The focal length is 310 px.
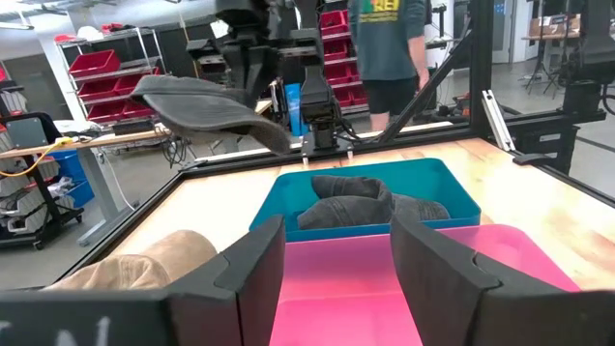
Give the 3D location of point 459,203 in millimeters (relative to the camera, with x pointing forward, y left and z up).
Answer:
(375, -184, -37)

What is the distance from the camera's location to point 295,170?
0.747 m

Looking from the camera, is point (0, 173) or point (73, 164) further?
point (73, 164)

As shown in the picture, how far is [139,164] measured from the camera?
12.998 ft

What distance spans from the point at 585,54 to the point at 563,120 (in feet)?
0.481

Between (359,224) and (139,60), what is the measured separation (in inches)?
169.62

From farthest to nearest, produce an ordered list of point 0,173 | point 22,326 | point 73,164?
point 73,164, point 0,173, point 22,326

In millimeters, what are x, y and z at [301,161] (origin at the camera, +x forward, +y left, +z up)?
(796, 16, 28)

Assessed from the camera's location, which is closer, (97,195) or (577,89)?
(577,89)

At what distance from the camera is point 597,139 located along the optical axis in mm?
2664

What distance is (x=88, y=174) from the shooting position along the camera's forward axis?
265.4cm

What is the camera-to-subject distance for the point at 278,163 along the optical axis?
0.803 meters

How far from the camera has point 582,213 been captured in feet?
1.351

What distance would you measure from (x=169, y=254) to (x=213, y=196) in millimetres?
284

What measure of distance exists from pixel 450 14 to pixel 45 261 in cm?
450.9

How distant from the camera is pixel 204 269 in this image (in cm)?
6.7

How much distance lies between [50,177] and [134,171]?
876mm

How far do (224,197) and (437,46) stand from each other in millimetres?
3496

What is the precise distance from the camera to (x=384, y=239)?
31.5cm

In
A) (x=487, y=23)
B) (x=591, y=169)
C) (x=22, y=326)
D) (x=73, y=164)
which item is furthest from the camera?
(x=73, y=164)

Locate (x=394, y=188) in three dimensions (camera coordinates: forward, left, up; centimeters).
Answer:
(49.0, -13.6, -2.5)

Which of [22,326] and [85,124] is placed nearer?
[22,326]

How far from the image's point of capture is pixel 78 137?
220.9 centimetres
